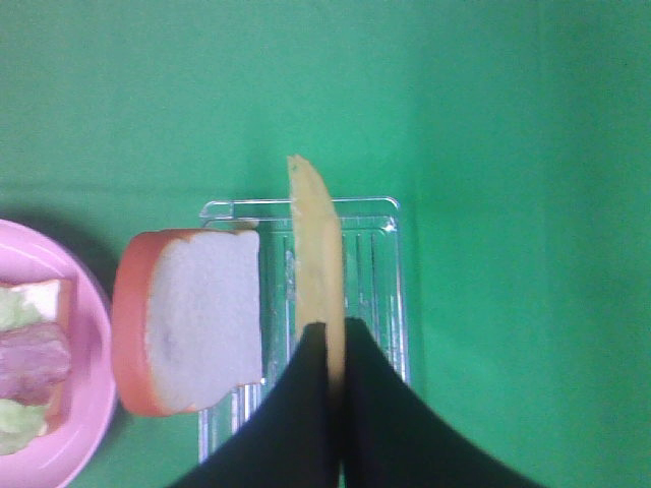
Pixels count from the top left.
Question: distance from camera to the spot at (65, 190) in centimeters? Tell me briefly.
Answer: The depth is 39.1 centimeters.

Question: I'd like the distance from the camera to the spot at (570, 167). I need it in centimeters. Tell me briefly.
Answer: Estimated at 37.0 centimeters.

Question: What's the range from the camera to the spot at (595, 405) in centimeters? Tell me briefly.
Answer: Roughly 35.6 centimeters.

Question: Need to know the nearer one: the spot at (535, 370) or the spot at (130, 308). Tell me briefly.
Answer: The spot at (130, 308), by the look of it.

Question: In this image, is the spot at (37, 228) over 50 centimeters away from the camera? True or false?
Answer: False.

Question: What's the camera depth reading for the spot at (483, 87) in centimeters? Tell me briefly.
Answer: About 37.8 centimeters from the camera.

